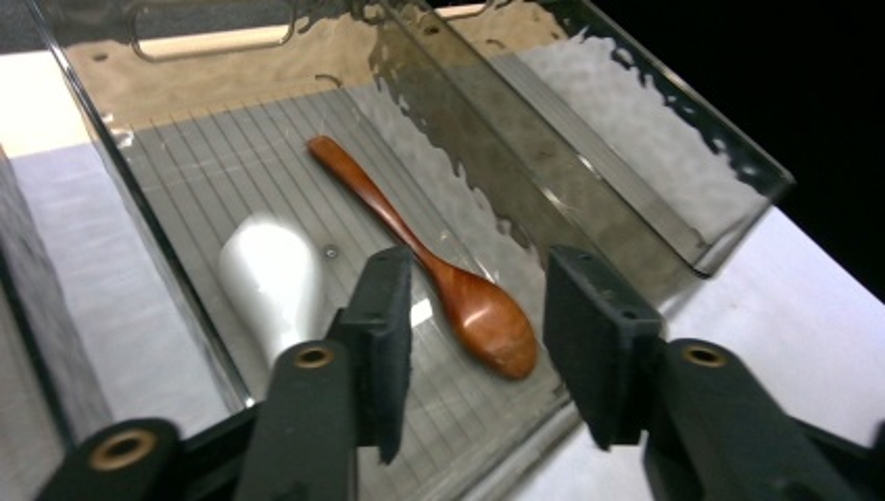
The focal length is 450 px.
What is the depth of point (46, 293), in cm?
15.9
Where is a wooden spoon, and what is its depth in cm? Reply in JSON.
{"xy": [439, 274], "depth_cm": 24.5}
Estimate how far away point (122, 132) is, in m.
0.237
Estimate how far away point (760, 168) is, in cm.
30.6
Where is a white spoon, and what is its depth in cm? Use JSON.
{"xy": [272, 282], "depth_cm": 20.5}
